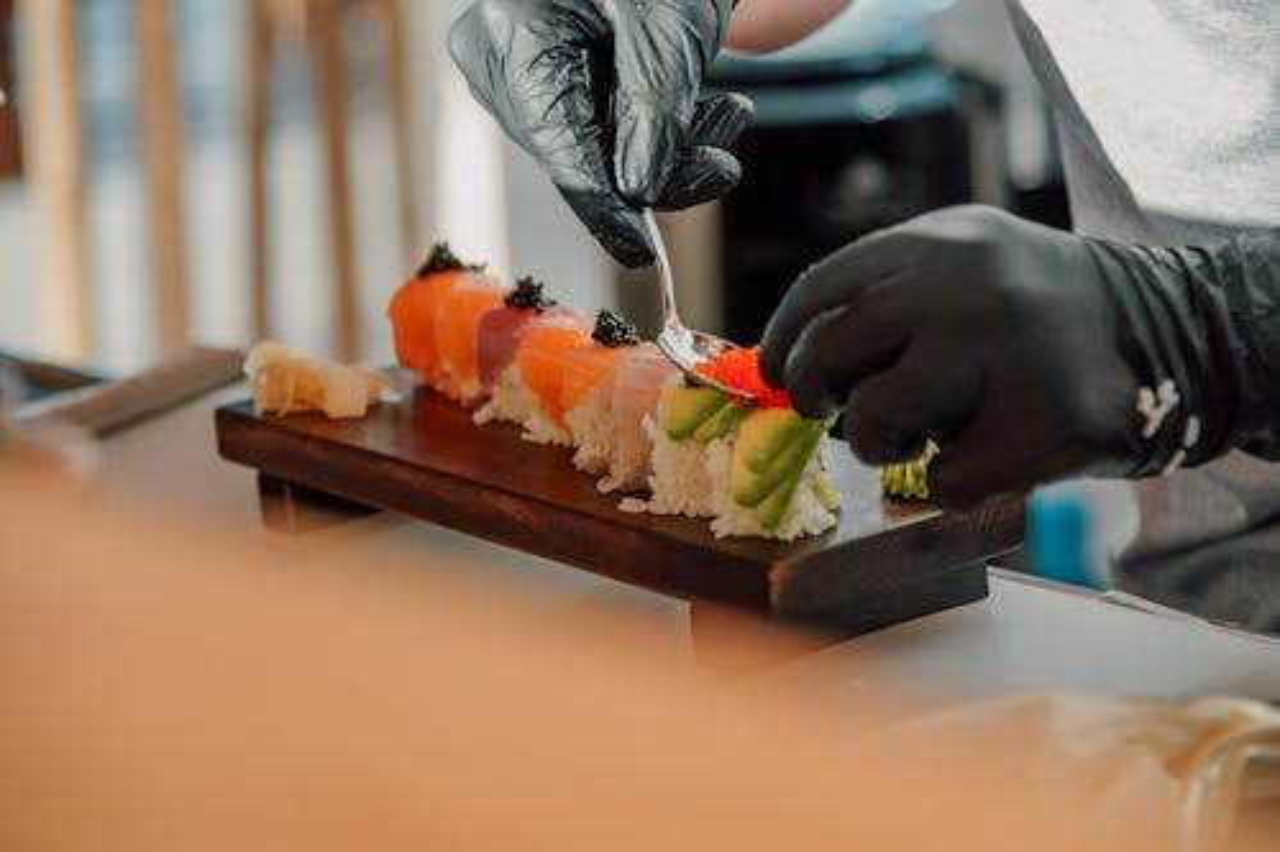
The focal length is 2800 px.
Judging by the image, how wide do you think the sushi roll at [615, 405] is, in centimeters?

around 5.3 cm

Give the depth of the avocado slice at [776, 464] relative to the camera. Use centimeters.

around 95.9 cm

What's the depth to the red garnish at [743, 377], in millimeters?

around 988 mm

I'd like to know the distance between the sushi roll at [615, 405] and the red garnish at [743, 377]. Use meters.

around 0.076 m

